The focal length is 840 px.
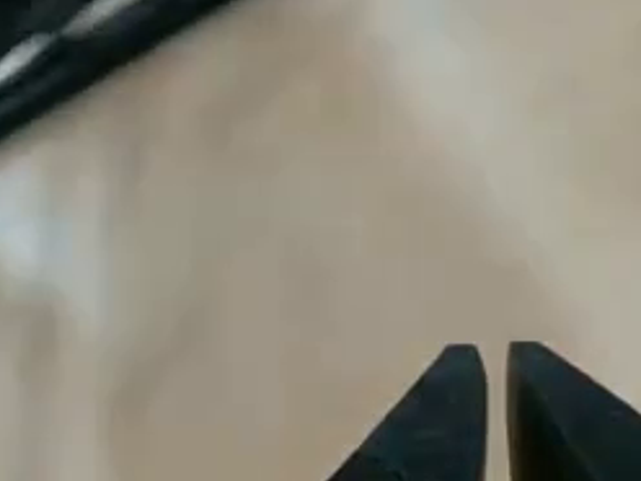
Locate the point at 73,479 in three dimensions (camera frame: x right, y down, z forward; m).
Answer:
(-0.102, 0.100, 0.362)

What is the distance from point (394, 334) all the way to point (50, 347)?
20.1 cm

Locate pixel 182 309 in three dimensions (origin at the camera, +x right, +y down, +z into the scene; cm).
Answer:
(-6.4, 3.2, 40.6)

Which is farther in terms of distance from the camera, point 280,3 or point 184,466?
point 280,3

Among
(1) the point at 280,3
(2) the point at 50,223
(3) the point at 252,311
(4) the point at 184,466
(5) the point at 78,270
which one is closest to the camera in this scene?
(4) the point at 184,466

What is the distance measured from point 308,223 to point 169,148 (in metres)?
0.15

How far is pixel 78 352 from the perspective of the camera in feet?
1.39

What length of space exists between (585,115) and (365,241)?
0.11 metres

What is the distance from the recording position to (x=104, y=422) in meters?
0.38

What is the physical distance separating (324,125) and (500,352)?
198 millimetres

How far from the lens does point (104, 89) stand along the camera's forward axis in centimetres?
62.8

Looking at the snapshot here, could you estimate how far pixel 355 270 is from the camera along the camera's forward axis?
1.191ft

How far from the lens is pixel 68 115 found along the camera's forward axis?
63.3 centimetres

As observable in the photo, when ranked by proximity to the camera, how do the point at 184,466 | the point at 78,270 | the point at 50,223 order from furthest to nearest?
the point at 50,223 > the point at 78,270 > the point at 184,466

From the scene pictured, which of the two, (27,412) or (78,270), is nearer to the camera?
(27,412)

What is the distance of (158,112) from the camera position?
1.837 feet

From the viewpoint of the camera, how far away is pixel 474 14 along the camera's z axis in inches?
17.86

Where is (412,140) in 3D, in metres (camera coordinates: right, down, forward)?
(0.045, -0.048, 0.405)

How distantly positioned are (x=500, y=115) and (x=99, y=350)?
0.728 ft

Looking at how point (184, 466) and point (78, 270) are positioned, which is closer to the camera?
point (184, 466)

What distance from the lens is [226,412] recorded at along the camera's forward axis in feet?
1.13

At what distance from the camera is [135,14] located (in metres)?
0.65

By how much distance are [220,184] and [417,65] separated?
124 mm
